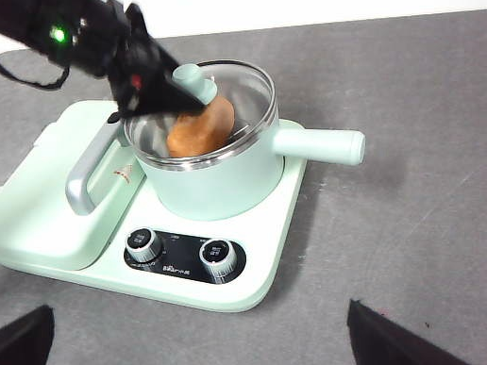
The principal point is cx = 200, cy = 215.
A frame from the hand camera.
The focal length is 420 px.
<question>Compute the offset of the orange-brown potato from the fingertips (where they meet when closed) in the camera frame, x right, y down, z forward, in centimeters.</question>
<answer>(-0.5, -11.1, 30.4)</answer>
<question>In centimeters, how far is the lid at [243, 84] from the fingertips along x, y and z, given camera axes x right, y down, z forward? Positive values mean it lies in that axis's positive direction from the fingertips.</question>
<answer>(4.6, -17.0, 33.1)</answer>
